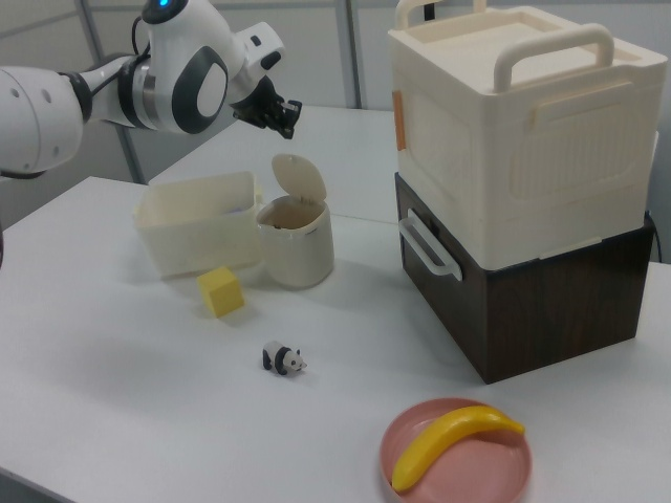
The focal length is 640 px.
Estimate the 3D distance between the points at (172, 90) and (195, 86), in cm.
2.9
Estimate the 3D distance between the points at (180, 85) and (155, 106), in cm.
4.5
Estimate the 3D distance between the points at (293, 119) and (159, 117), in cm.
26.6
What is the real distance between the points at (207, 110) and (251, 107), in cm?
14.9
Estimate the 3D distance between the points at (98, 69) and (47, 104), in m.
0.25
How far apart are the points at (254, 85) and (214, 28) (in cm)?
11.9
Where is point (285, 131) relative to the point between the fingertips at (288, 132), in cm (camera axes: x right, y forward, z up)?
-0.4, -2.6, -0.3
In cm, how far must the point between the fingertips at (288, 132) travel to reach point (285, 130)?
2.6
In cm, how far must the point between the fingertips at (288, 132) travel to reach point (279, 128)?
4.3
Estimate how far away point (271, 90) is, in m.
0.98
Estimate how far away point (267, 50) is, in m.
0.91
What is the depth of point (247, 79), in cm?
91.7
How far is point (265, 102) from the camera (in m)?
0.98
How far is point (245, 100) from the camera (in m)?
0.95
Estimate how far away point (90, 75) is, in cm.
82.0
